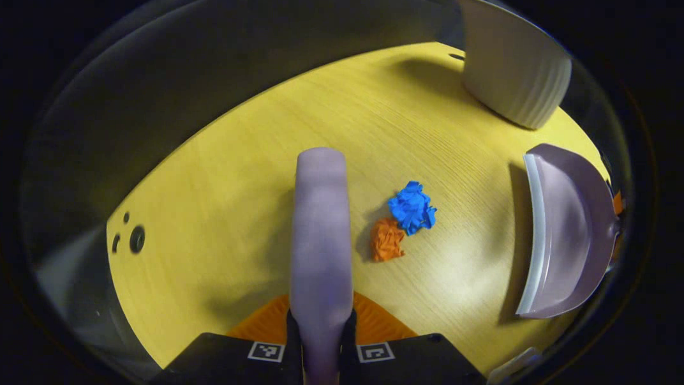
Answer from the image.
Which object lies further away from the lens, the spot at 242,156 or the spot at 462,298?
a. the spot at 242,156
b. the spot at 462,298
a
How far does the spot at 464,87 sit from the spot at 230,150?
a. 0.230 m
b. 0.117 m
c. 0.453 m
c
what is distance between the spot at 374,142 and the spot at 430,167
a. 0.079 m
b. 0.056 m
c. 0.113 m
a
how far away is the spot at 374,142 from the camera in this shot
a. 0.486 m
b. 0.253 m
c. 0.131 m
b
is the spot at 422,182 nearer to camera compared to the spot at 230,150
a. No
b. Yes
b
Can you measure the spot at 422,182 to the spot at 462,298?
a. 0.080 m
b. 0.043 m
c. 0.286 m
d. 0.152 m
d
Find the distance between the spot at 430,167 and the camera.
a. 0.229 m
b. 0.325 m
a
